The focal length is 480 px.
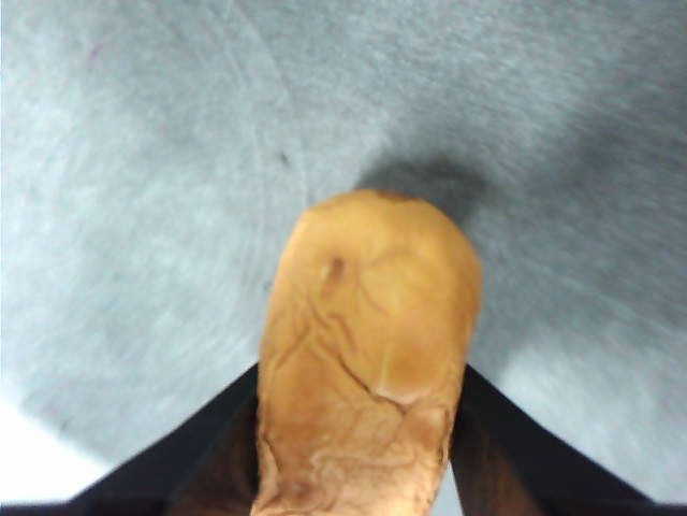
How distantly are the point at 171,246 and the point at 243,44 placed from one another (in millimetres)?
66

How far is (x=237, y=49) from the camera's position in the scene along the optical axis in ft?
0.444

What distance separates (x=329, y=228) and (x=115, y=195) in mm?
94

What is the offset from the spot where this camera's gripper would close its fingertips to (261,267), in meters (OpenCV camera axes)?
(-0.029, -0.026, 0.027)

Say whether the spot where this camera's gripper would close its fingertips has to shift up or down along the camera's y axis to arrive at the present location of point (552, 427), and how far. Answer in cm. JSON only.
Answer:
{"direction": "down", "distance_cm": 1.9}

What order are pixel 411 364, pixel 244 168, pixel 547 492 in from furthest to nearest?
pixel 244 168
pixel 411 364
pixel 547 492

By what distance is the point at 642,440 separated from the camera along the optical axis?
5.26 inches

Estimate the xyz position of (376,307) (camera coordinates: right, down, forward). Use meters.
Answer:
(0.005, 0.010, 0.091)

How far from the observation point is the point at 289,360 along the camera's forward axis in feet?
0.314

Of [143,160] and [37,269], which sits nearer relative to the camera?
[143,160]

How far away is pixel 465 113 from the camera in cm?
12.5

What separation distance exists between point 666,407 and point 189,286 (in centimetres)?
14.4

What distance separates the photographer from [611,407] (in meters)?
0.134

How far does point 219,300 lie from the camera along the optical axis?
0.158m

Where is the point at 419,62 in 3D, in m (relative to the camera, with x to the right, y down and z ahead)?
(0.017, -0.050, 0.124)

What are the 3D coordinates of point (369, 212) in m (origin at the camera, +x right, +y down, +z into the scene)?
(0.004, -0.009, 0.098)

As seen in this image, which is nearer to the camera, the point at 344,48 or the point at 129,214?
the point at 344,48

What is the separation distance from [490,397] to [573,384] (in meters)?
0.051

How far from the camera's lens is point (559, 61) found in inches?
4.58

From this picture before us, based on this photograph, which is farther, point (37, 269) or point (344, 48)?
point (37, 269)

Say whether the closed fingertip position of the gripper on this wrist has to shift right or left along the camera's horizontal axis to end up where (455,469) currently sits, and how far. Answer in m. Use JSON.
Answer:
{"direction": "right", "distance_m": 0.021}

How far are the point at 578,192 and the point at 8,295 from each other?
0.642ft

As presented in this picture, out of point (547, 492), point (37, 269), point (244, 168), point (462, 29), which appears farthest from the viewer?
point (37, 269)

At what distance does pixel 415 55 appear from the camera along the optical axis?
12.4 cm

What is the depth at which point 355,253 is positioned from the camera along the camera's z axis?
0.309 ft

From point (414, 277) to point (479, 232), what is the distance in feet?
0.155

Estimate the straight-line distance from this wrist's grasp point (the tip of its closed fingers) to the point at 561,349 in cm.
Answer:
5.8
